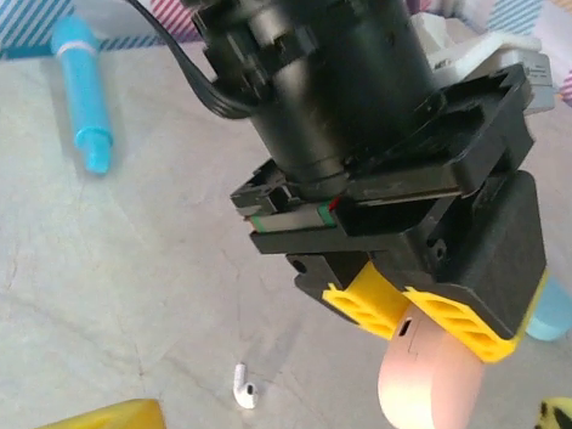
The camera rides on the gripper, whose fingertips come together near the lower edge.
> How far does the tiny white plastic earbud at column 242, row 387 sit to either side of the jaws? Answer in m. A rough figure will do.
left by 0.06 m
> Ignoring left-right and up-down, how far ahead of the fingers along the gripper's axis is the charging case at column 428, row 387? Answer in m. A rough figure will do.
~0.05 m
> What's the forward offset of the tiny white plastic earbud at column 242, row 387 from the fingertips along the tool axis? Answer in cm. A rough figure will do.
~16 cm
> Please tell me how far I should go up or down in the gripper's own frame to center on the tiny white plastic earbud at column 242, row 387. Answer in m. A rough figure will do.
down by 0.14 m
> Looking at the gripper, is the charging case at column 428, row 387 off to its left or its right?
right
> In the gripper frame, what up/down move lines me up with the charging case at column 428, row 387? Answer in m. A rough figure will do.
down by 0.04 m
